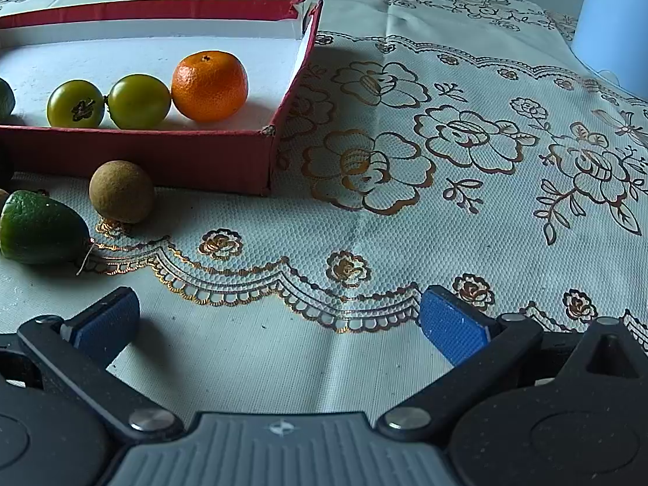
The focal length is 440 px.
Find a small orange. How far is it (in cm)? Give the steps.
Location: (208, 81)
Opposite edges: (171, 86), (247, 86)
Apparent size = 247 - 171 = 76 px
True size ≈ 4.2 cm
Distance from the camera = focal length × true size / apparent size = 440 × 4.2 / 76 = 24.3 cm
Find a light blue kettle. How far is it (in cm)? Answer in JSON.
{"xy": [641, 37], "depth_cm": 28.1}
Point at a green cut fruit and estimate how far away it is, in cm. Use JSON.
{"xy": [39, 231], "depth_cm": 15.6}
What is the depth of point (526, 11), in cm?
45.5
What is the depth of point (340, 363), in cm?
13.7
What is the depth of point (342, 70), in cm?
29.8
